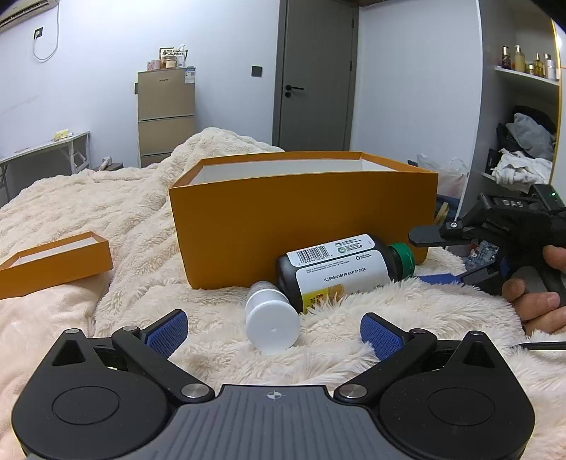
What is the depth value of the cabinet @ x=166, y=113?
roughly 144.6 centimetres

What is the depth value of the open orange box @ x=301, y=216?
roughly 25.2 centimetres

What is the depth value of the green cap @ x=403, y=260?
roughly 22.1 centimetres

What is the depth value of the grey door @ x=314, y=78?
roughly 194.5 centimetres

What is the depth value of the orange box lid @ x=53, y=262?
roughly 29.8 centimetres

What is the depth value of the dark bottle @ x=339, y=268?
roughly 21.4 centimetres

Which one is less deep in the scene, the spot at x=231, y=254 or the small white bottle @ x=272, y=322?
the small white bottle @ x=272, y=322

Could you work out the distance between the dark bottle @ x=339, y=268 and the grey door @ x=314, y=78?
roughly 233.7 centimetres

